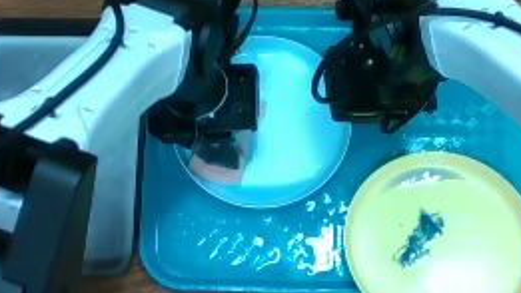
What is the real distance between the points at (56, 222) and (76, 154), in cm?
3.8
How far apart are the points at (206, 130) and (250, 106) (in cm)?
4.5
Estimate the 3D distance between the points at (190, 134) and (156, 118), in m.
0.036
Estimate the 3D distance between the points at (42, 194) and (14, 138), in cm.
4.3
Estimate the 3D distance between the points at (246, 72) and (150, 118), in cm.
9.7
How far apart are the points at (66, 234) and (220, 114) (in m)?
0.341
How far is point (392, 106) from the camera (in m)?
0.825
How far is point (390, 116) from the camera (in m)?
0.833
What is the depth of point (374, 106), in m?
0.825
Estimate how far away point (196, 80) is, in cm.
74.5
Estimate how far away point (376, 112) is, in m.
0.823
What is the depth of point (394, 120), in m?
0.847
